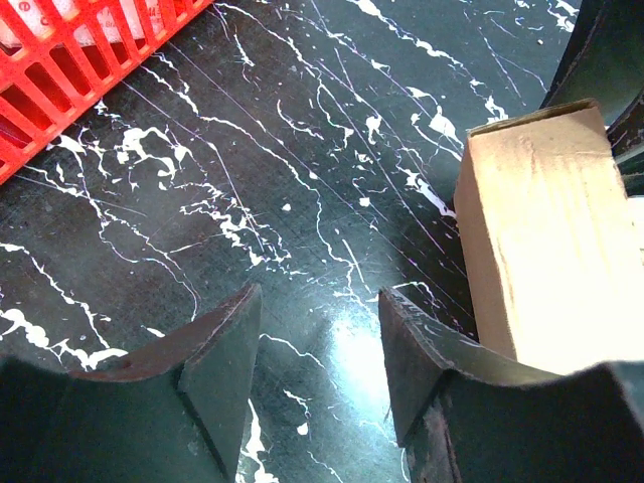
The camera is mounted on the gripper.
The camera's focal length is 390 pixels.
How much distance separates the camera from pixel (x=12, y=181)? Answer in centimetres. 22.4 centimetres
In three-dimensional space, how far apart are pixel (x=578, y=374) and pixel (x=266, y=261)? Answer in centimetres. 19.9 centimetres
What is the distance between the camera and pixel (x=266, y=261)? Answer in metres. 0.230 metres
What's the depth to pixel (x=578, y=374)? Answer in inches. 1.6 inches
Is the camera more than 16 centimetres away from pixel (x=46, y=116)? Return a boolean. True
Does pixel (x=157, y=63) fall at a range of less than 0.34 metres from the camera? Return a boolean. True
